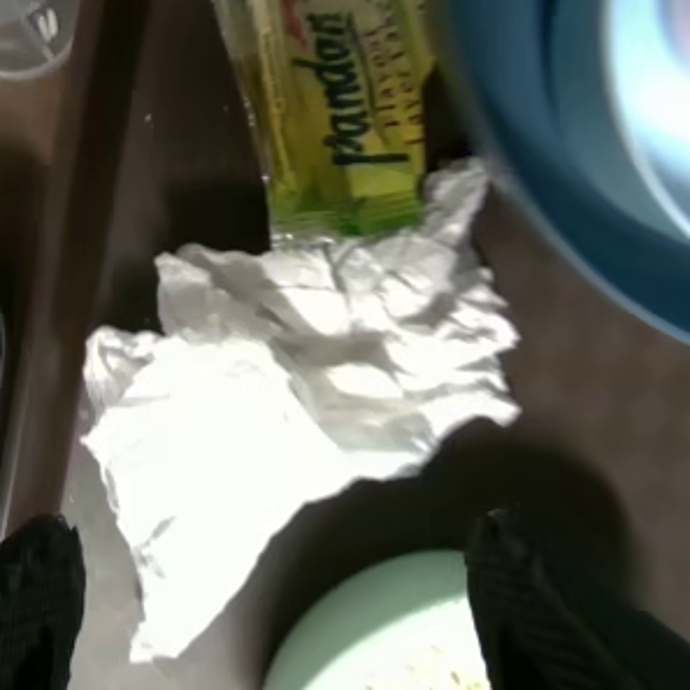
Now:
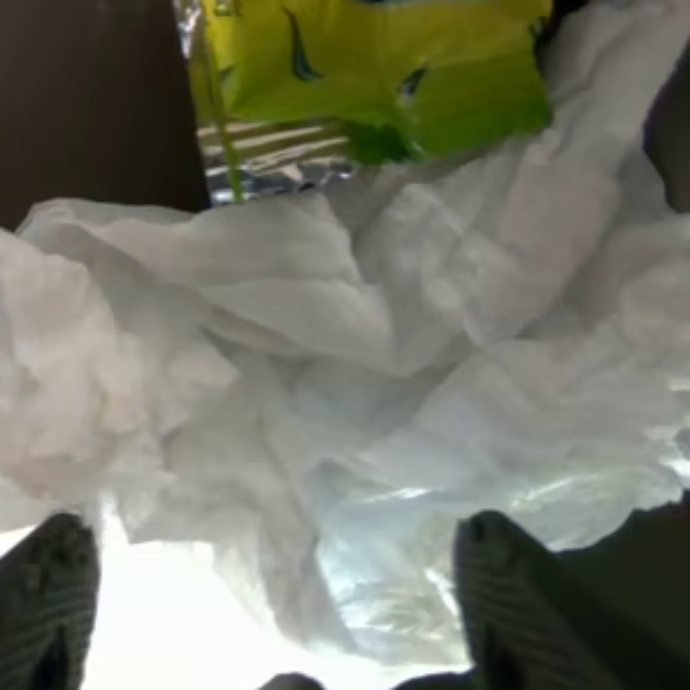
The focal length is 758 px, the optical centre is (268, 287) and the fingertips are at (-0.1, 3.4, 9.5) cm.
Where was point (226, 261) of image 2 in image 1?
[274, 278]
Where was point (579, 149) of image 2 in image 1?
[437, 236]
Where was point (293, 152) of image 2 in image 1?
[309, 229]
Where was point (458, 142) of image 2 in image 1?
[380, 229]
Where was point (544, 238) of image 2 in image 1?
[422, 277]
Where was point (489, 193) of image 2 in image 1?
[394, 255]
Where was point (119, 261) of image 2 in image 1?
[222, 275]
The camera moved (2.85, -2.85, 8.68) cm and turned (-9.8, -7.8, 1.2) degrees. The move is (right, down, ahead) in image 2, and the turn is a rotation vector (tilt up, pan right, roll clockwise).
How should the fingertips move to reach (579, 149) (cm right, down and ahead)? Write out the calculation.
Match in image 1: (437, 236)
Lens distortion: small
Without the rotation = (437, 236) rotated by (9.8, 7.8, -1.2) degrees = (553, 93)
Disparity in y = 93 - 149 = -56 px
Pixels from centre = 93 - 287 = -194 px
Depth = (focal length * move down - pixels from centre * move ahead) / disparity = (758 * (-2.85) - (-194) * 8.68) / (-56) = (-2160.3 - (-1683.92)) / (-56) = -476.38 / (-56) = 8.5 cm
Right of the camera = (x - centre x) * depth / focal length = (579 - 268) * 8.5 / 758 = 3.5 cm
Down from the camera = (y - centre y) * depth / focal length = (149 - 287) * 8.5 / 758 = -1.5 cm
Offset = (right, down, depth) - fingertips = (3.5, -1.5, 8.5) - (-0.1, 3.4, 9.5) = (3.6, -4.9, -1.0) cm
Between the fingers? no
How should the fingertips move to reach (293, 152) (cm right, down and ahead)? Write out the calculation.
Match in image 1: (309, 229)
Lens distortion: small
Without the rotation = (309, 229) rotated by (9.8, 7.8, -1.2) degrees = (414, 91)
Disparity in x = 414 - 293 = 121 px
Pixels from centre = 414 - 268 = 146 px
Depth = (focal length * move right - pixels from centre * move ahead) / disparity = (758 * 2.85 - 146 * 8.68) / 121 = (2160.3 - 1267.28) / 121 = 893.02 / 121 = 7.4 cm
Right of the camera = (x - centre x) * depth / focal length = (293 - 268) * 7.4 / 758 = 0.2 cm
Down from the camera = (y - centre y) * depth / focal length = (152 - 287) * 7.4 / 758 = -1.3 cm
Offset = (right, down, depth) - fingertips = (0.2, -1.3, 7.4) - (-0.1, 3.4, 9.5) = (0.3, -4.7, -2.1) cm
Between the fingers? no
